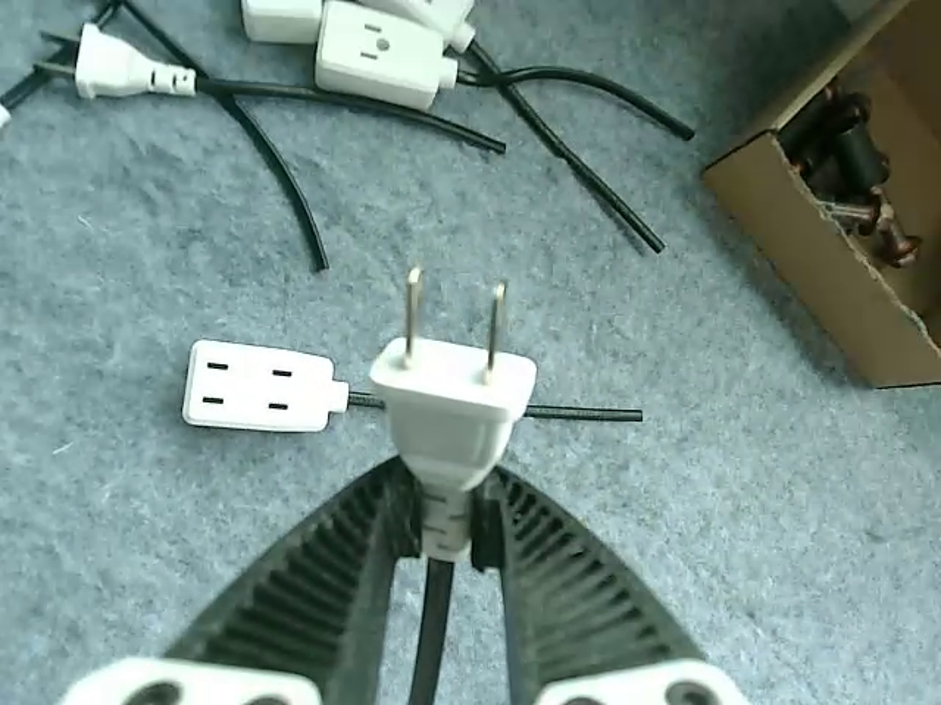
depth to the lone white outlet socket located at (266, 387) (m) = 0.235
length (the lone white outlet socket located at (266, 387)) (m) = 0.056
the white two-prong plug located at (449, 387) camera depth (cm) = 9.7
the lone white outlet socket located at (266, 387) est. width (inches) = 1.2
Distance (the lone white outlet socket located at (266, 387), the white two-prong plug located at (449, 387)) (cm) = 15.5
